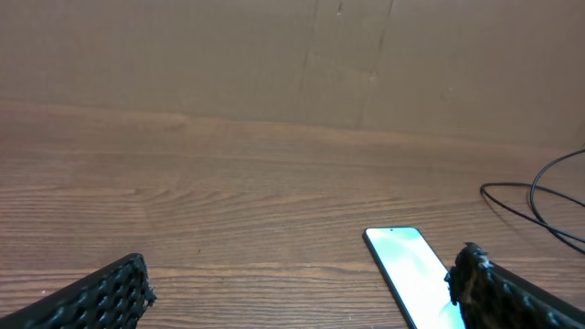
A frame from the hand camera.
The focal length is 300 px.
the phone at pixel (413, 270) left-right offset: 5.2 in to the right.
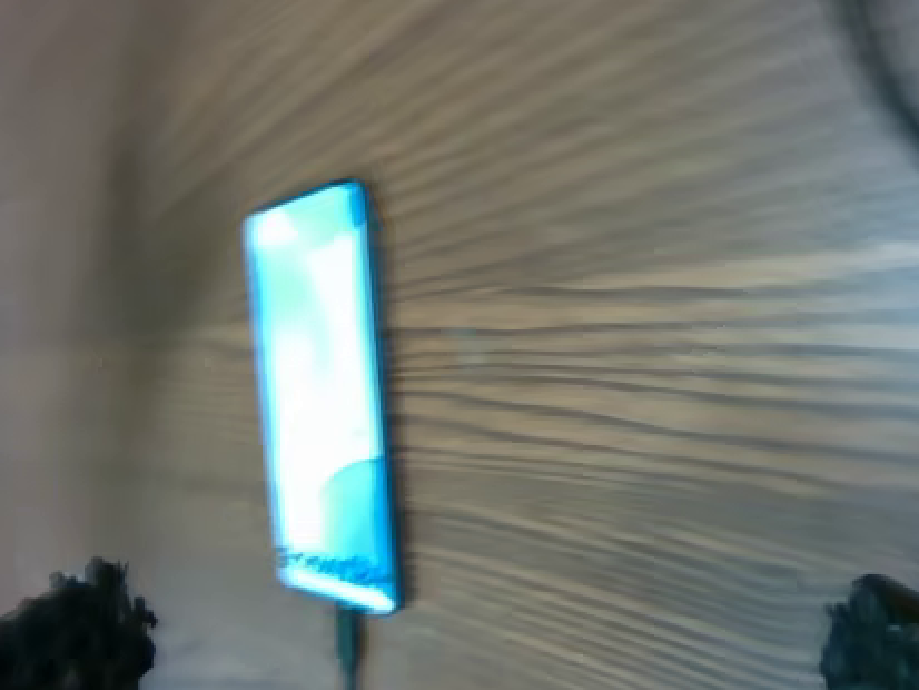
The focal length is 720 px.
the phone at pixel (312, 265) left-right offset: 2.9 in to the left.
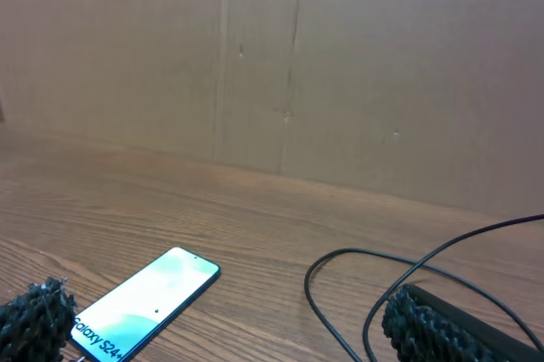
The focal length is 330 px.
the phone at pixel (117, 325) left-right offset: 4.4 in to the left.
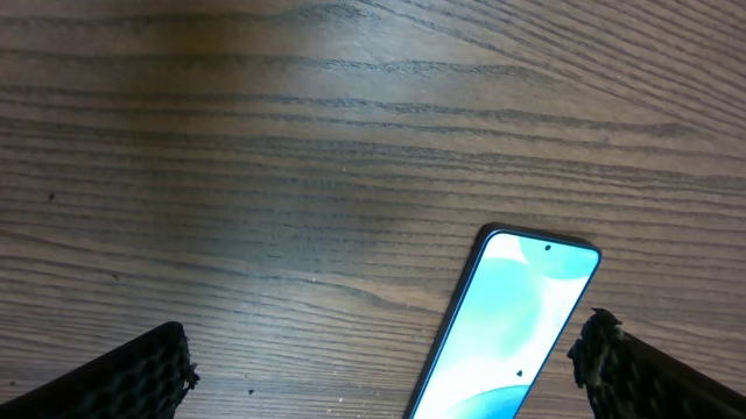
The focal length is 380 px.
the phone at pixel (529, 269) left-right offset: 3.4 in to the right.
